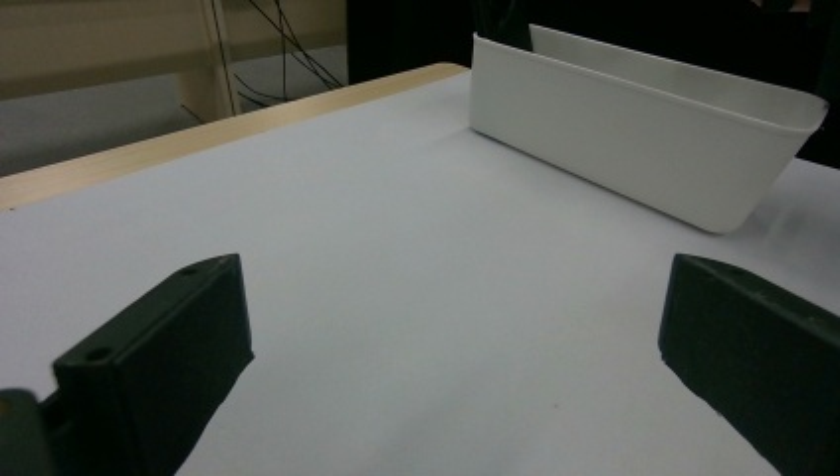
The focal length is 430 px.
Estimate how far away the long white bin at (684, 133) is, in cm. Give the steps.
True size ≈ 25.6 cm
Edges: (473, 91), (782, 168)
Apparent size = √((782 - 473)² + (168 - 91)²) = 318 px
Depth = focal length × true size / apparent size = 430 × 25.6 / 318 = 34.6 cm
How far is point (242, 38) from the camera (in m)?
1.549
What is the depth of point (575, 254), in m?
0.313
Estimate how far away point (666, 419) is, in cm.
21.5
